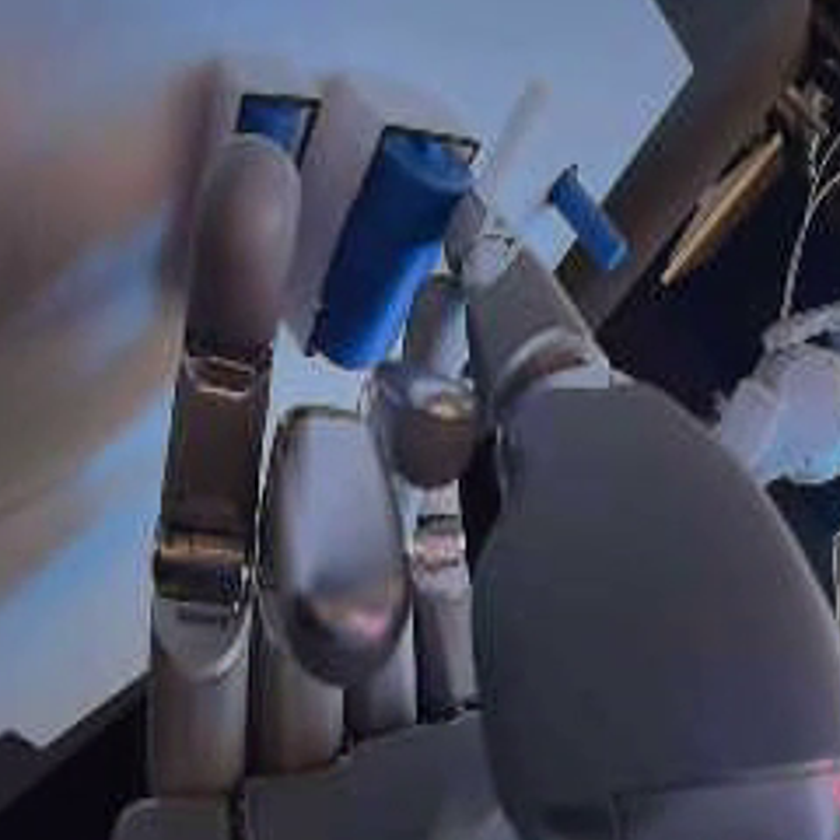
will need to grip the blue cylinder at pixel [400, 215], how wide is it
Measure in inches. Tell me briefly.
It's about 1.0 in across.
